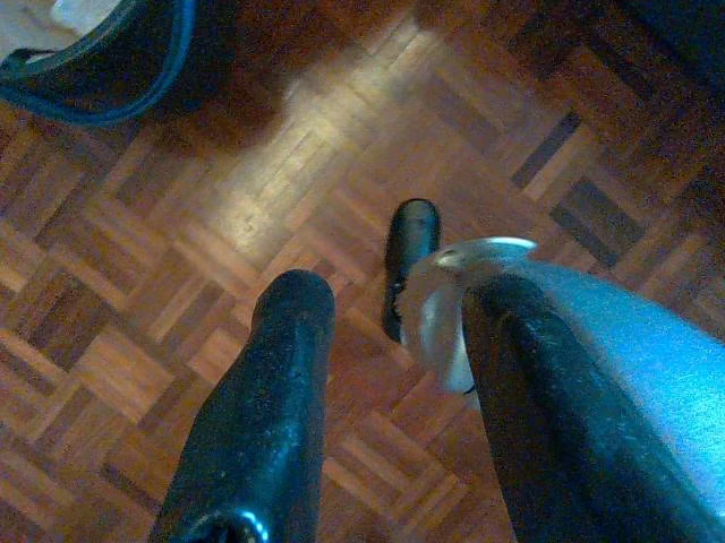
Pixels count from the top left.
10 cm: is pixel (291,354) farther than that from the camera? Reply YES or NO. NO
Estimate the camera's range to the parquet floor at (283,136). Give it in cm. Somewhere near 62.7 cm.
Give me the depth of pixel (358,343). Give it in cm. I'd estimate 66.1 cm.
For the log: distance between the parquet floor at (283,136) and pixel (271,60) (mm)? The distance is about 101 mm.
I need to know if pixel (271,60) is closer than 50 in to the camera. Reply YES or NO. YES
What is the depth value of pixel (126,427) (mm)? Approximately 676 mm.
